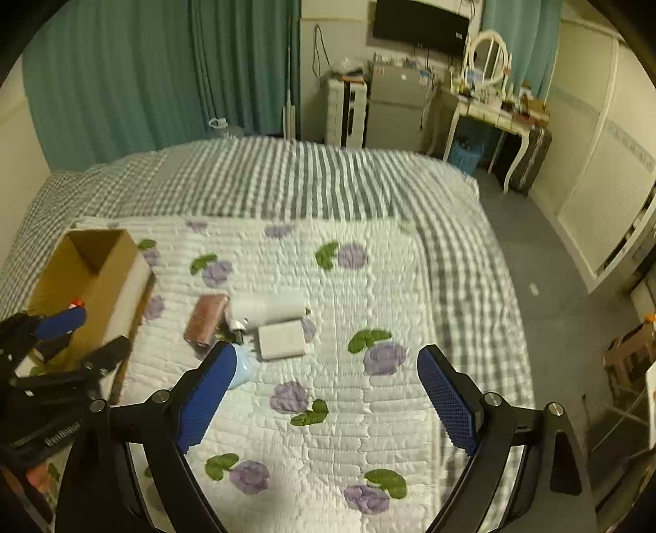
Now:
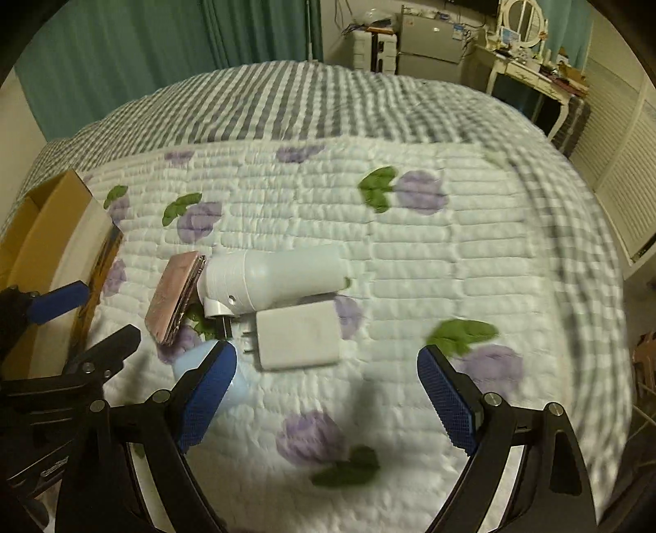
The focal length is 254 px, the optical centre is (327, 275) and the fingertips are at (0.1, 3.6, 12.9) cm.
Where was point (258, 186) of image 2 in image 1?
[254, 252]
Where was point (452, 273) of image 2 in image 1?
[368, 304]
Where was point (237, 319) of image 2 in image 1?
[246, 332]
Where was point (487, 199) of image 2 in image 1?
[396, 257]
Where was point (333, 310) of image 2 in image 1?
[300, 326]
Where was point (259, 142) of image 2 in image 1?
[253, 221]
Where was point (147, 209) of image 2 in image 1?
[176, 261]
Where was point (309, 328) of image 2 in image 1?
[287, 336]
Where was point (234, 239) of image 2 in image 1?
[241, 286]
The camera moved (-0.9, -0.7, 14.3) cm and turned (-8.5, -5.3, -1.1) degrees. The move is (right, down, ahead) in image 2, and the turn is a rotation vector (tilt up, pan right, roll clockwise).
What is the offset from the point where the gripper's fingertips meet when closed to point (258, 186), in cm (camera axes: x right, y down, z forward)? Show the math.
Match in image 1: (254, 252)
Lens distortion: too large to triangulate
Depth ≈ 21.2 cm
Right of the camera ≈ -6.2 cm
Down from the camera ≈ -8.0 cm
Offset = (right, down, depth) − fingertips = (-6.2, -8.0, 21.2) − (0.1, 3.6, 12.9) = (-6.3, -11.6, 8.3) cm
If I closed now, would that point be between the fingertips? no
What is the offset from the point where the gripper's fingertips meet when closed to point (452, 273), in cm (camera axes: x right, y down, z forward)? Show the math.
Match in image 1: (368, 304)
Lens distortion: too large to triangulate
Depth ≈ 16.1 cm
Right of the camera ≈ 8.7 cm
Down from the camera ≈ -0.2 cm
Offset = (right, down, depth) − fingertips = (8.7, -0.2, 16.1) − (0.1, 3.6, 12.9) = (8.6, -3.8, 3.2) cm
If I closed now, would that point be between the fingertips? no
